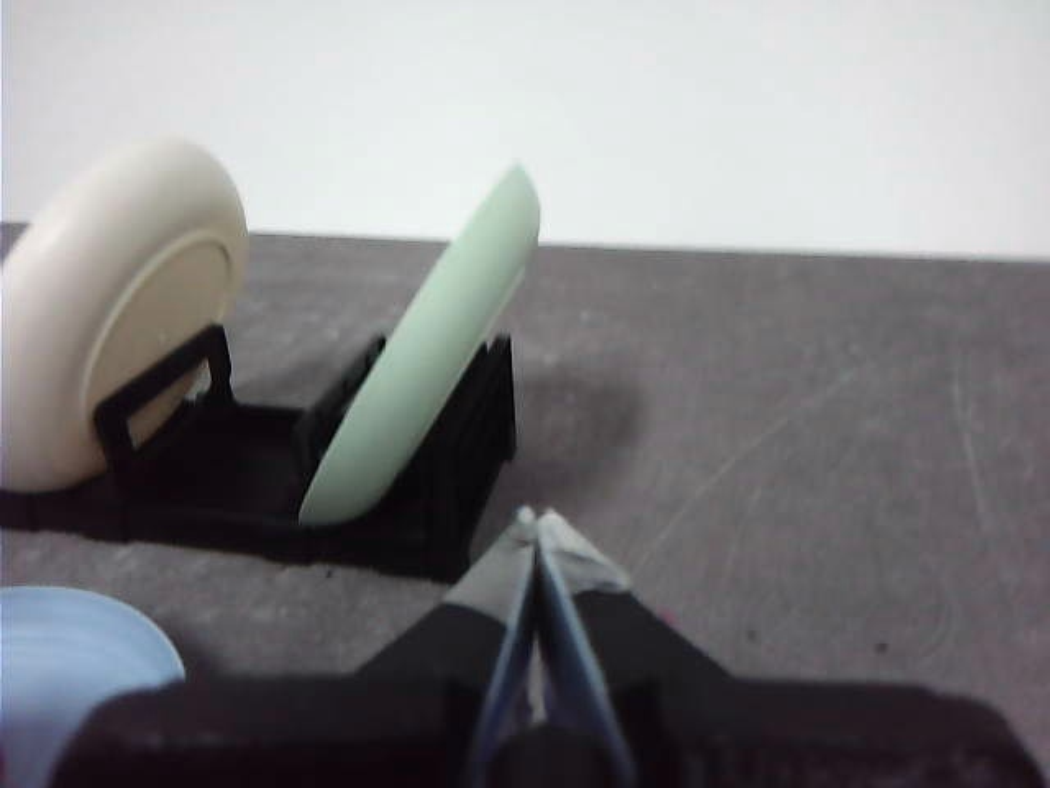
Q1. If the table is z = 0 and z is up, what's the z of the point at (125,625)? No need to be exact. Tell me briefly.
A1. It's 20 mm up.

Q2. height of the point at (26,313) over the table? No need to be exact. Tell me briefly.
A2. It's 139 mm up.

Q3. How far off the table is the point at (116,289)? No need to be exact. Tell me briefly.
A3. It's 134 mm up.

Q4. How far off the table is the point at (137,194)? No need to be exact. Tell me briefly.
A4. It's 171 mm up.

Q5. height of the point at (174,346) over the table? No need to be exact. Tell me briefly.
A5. Its height is 77 mm.

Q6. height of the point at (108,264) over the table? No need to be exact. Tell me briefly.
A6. Its height is 147 mm.

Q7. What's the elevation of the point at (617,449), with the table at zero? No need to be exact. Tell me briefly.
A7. It's 0 mm up.

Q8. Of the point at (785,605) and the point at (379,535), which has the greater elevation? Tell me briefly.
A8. It's the point at (379,535).

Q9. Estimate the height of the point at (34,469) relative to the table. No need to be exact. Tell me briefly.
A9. It's 58 mm up.

